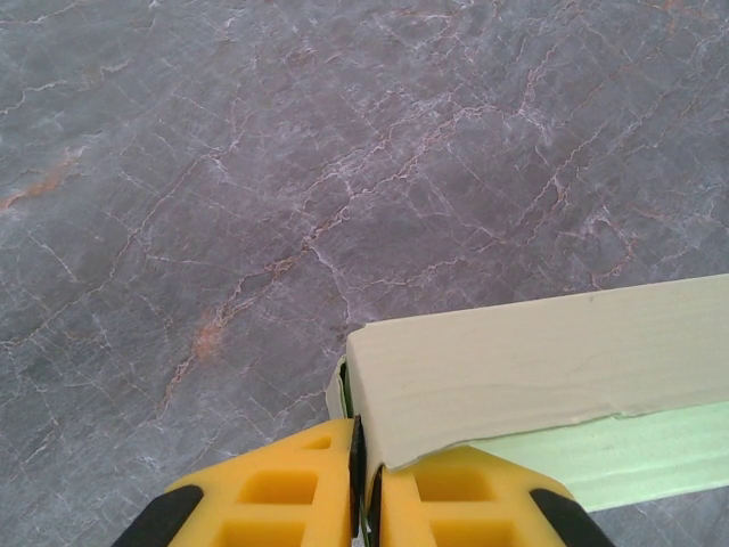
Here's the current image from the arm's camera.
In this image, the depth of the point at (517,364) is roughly 8.5 centimeters.
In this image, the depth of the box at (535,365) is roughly 8.5 centimeters.
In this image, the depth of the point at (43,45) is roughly 21.4 centimeters.
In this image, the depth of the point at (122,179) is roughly 20.3 centimeters.
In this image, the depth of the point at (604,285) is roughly 23.3 centimeters.
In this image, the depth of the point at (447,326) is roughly 9.6 centimeters.
